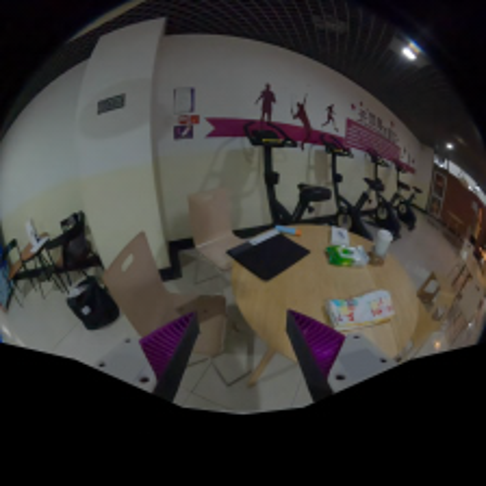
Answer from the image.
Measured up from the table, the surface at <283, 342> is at zero millimetres.
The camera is four hundred eighty-four millimetres above the table.
